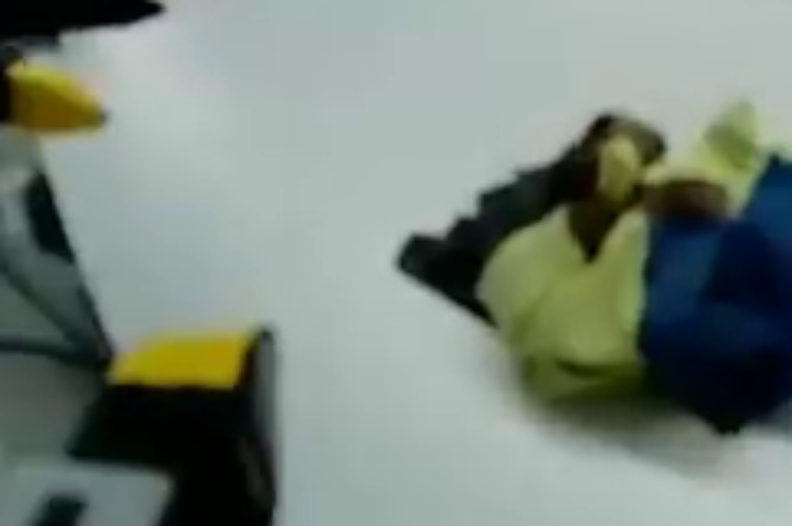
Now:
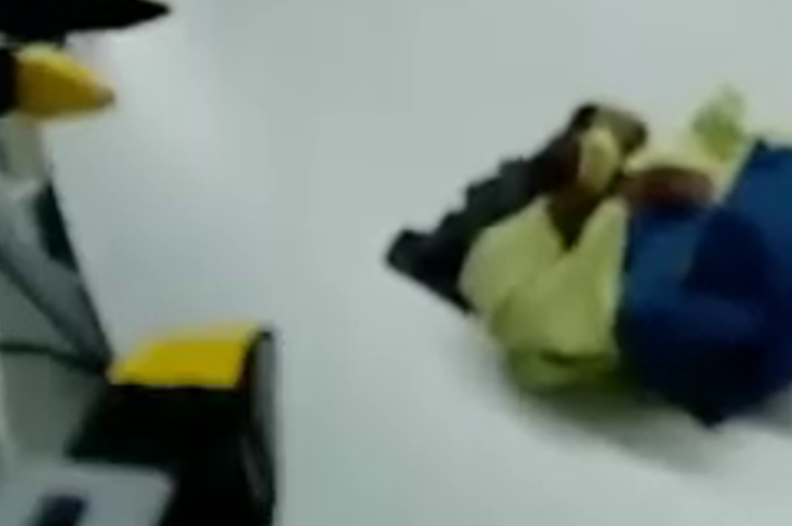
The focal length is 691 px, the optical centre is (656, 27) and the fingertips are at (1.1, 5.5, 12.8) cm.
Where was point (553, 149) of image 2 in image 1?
[570, 159]
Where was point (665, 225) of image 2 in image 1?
[684, 237]
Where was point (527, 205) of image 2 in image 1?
[547, 214]
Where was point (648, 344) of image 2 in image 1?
[668, 353]
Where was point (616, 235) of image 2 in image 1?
[637, 246]
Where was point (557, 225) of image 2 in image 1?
[578, 235]
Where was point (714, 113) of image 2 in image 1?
[729, 126]
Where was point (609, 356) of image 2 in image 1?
[632, 366]
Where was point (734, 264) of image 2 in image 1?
[751, 276]
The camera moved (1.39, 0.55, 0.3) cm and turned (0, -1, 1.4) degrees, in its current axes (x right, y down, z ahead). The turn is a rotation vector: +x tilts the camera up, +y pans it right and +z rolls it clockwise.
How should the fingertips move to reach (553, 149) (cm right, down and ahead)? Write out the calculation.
Same point in image 1: (570, 159)
Lens distortion: small
Corrected for the turn = (570, 159) rotated by (0, 1, -1.4) degrees = (585, 161)
Shift in x = 585 - 553 = 32 px
Pixels from centre = 585 - 656 = -71 px
Depth = (focal length * move right - pixels from centre * move ahead) / shift = (691 * 1.39 - (-71) * 0.3) / 32 = (960.49 - (-21.3)) / 32 = 981.79 / 32 = 30.7 cm
Right of the camera = (x - centre x) * depth / focal length = (553 - 656) * 30.7 / 691 = -4.6 cm
Down from the camera = (y - centre y) * depth / focal length = (149 - 27) * 30.7 / 691 = 5.4 cm
From the fingertips = (right, down, depth) - fingertips = (-4.6, 5.4, 30.7) - (1.1, 5.5, 12.8) = (-5.7, -0.1, 17.9) cm
Between the fingers? no
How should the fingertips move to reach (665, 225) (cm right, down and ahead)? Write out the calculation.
Same point in image 1: (684, 237)
Lens distortion: small
Corrected for the turn = (684, 237) rotated by (0, 1, -1.4) degrees = (701, 236)
Shift in x = 701 - 665 = 36 px
Pixels from centre = 701 - 656 = 45 px
Depth = (focal length * move right - pixels from centre * move ahead) / shift = (691 * 1.39 - 45 * 0.3) / 36 = (960.49 - 13.5) / 36 = 946.99 / 36 = 26.3 cm
Right of the camera: about 0.4 cm
Down from the camera: about 7.8 cm
From the fingertips = (right, down, depth) - fingertips = (0.4, 7.8, 26.3) - (1.1, 5.5, 12.8) = (-0.7, 2.3, 13.5) cm
Between the fingers? no
